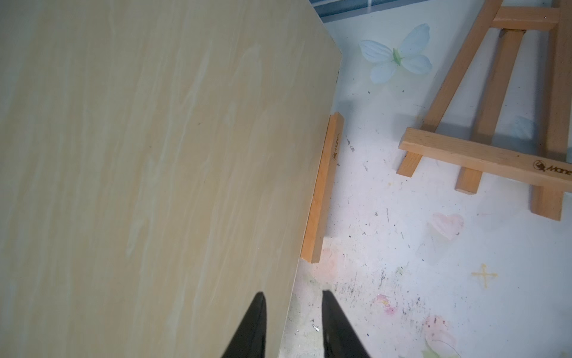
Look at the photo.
(1) Give me the range from the camera to point (300, 104). Use a full sentence.
Solution: From the viewpoint of this photo, point (300, 104) is 21.6 cm away.
(2) I want to know how far point (276, 116) is from the camera. Use a full sentence.
Solution: The camera is separated from point (276, 116) by 19.4 cm.
(3) How much greater is the camera distance to point (442, 241) than to point (512, 160)? Use a full sentence.
Solution: Relative to the camera, point (442, 241) is deeper than point (512, 160) by 4.3 cm.
(4) how far away is point (150, 268) from the camera in this shot
Use a full sentence.
Solution: From the viewpoint of this photo, point (150, 268) is 13.1 cm away.
(5) Say whether point (194, 13) is located less than 20 cm from the camera that shot this. Answer yes or no.
Solution: yes
(6) Could you estimate how far point (156, 329) is from the camera? Use a full sentence.
Solution: The estimated depth of point (156, 329) from the camera is 14.0 cm.
